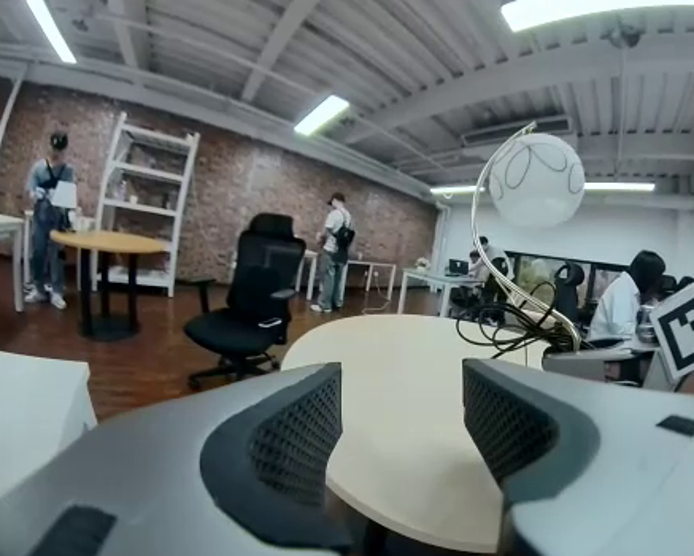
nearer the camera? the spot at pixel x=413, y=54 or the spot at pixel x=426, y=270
The spot at pixel x=413, y=54

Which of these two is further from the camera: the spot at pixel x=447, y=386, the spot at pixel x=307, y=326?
The spot at pixel x=307, y=326

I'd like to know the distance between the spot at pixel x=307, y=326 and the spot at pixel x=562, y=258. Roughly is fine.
524 cm

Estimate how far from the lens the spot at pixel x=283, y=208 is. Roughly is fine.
414 cm

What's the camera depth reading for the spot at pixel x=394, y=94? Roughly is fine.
257 cm

